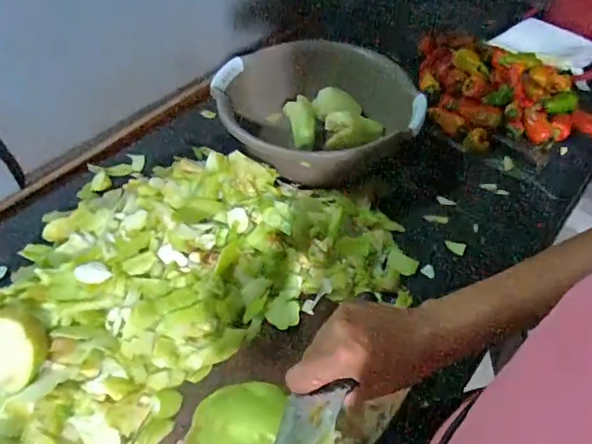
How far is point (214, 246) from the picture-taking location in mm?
723

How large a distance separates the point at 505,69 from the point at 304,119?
0.467 meters

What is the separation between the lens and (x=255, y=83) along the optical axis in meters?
1.031

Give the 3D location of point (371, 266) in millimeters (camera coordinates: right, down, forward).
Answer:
(119, 70, 768)

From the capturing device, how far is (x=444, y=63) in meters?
1.077

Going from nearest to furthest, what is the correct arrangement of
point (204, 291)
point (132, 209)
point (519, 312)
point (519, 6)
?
point (519, 312)
point (204, 291)
point (132, 209)
point (519, 6)

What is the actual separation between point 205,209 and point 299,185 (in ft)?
0.584

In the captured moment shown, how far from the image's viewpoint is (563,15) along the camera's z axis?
1.230 metres

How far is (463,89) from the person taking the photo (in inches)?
40.43

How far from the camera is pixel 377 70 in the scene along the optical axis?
1013mm

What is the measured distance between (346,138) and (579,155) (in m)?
0.482

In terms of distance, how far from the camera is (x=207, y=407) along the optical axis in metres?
0.392

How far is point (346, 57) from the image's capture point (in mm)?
998

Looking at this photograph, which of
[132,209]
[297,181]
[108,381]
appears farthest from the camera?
[297,181]

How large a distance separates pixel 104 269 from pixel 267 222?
0.763 ft

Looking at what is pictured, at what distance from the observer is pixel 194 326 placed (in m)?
0.668

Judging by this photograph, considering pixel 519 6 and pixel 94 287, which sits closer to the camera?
pixel 94 287

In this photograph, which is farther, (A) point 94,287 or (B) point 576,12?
(B) point 576,12

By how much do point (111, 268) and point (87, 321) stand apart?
0.076 meters

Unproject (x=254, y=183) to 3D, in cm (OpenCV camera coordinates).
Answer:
(-6.7, -6.3, 79.7)

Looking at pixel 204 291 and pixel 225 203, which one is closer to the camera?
pixel 204 291

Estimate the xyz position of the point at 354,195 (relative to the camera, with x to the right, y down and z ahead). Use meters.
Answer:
(0.101, -0.046, 0.840)

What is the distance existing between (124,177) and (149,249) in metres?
0.286
